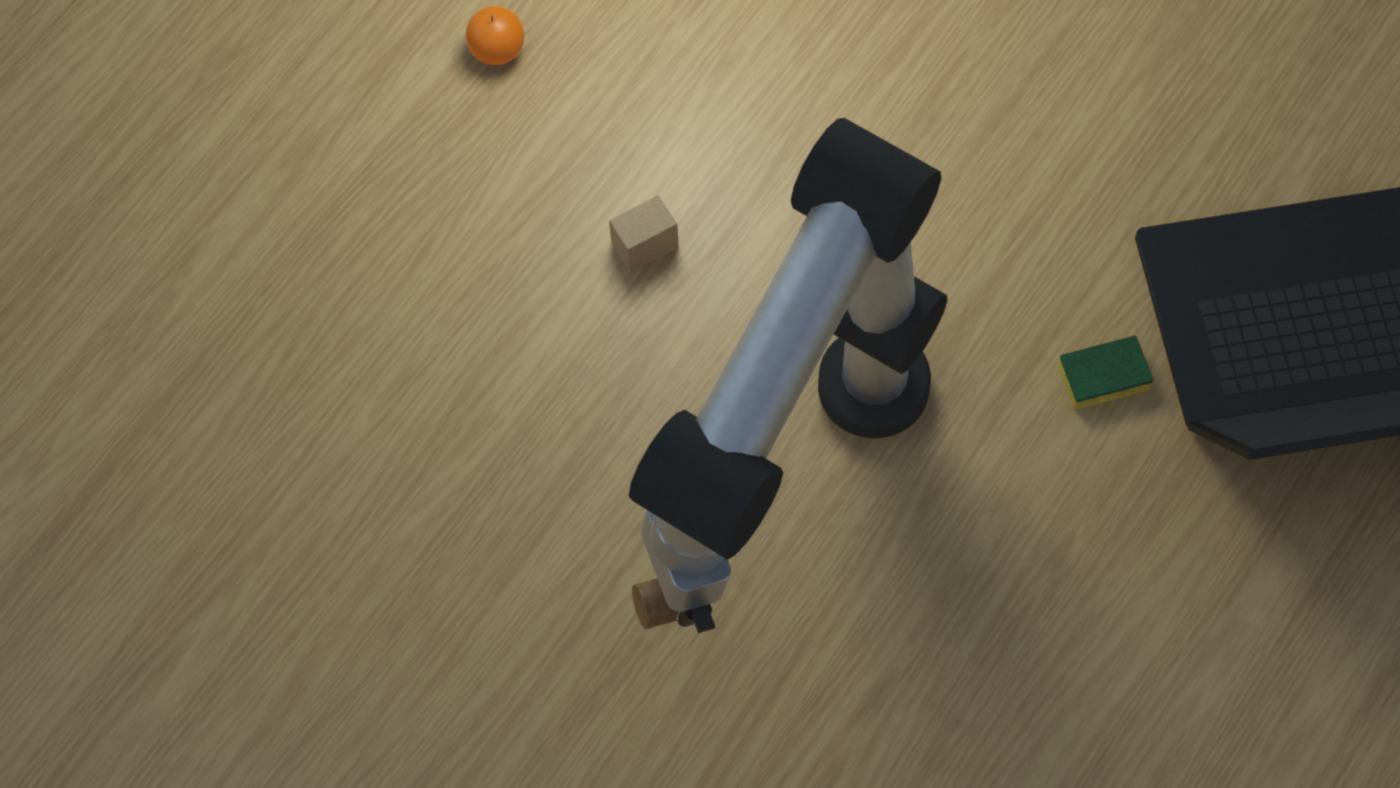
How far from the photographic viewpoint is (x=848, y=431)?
255.9 centimetres

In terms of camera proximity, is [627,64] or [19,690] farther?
[627,64]

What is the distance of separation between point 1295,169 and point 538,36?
85.8 centimetres

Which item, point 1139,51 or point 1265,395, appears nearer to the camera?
point 1265,395

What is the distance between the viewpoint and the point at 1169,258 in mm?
2630

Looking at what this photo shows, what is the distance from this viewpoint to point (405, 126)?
2.730 metres

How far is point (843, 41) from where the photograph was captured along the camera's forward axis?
276.6 centimetres

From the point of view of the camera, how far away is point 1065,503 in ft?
8.293

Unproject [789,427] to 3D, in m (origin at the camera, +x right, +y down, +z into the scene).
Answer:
(0.094, 0.035, 2.569)

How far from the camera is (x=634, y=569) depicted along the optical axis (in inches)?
98.67

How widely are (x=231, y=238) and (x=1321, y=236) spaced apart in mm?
1184

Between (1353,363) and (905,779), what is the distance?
0.658 meters

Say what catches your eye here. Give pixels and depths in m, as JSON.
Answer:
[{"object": "box", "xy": [644, 233], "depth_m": 2.607}, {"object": "laptop", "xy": [1282, 322], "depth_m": 2.595}]

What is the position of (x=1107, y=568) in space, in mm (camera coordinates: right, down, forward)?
(416, 178, 2497)

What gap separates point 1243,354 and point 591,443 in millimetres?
694

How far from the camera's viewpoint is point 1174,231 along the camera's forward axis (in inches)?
104.09

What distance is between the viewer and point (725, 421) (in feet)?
6.676

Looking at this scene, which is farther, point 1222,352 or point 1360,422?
point 1222,352
